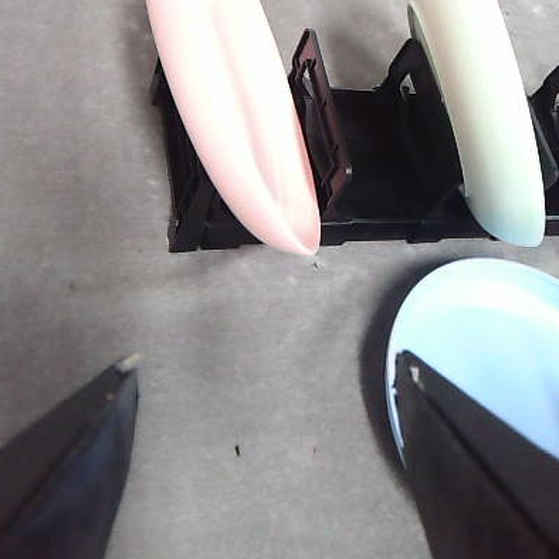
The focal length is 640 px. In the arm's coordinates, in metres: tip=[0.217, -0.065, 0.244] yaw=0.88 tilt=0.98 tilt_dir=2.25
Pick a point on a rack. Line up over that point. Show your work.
Rack: at (371, 162)
Going straight down, the gripper lands at: (136, 538)
Gap right in the image ≈ 0.132 m
Gap up in the image ≈ 0.234 m
Image right, in the arm's axes = (cos(yaw), sin(yaw)) = (cos(0.88), sin(0.88)) = (0.637, 0.771)
Image up, in the arm's axes = (-sin(yaw), cos(yaw)) = (-0.771, 0.637)
Move = gap right × image right + gap up × image up = 0.132 × (0.637, 0.771) + 0.234 × (-0.771, 0.637) = (-0.096, 0.251) m
New position = tip + move = (0.217, -0.065) + (-0.096, 0.251) = (0.121, 0.186) m
Length of the move = √((-0.096)² + 0.251²) = 0.269 m
Lined up already (within 0.02 m)? 0.269 ≥ 0.02, so no
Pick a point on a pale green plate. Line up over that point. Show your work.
Pale green plate: at (477, 77)
Going straight down, the gripper lands at: (136, 538)
Gap right in the image ≈ 0.119 m
Gap up in the image ≈ 0.176 m
Image right, in the arm's axes = (cos(yaw), sin(yaw)) = (cos(0.88), sin(0.88)) = (0.637, 0.771)
Image up, in the arm's axes = (-sin(yaw), cos(yaw)) = (-0.771, 0.637)
Move = gap right × image right + gap up × image up = 0.119 × (0.637, 0.771) + 0.176 × (-0.771, 0.637) = (-0.060, 0.204) m
New position = tip + move = (0.217, -0.065) + (-0.060, 0.204) = (0.157, 0.139) m
Length of the move = √((-0.060)² + 0.204²) = 0.213 m
Lined up already (within 0.02 m)? 0.213 ≥ 0.02, so no
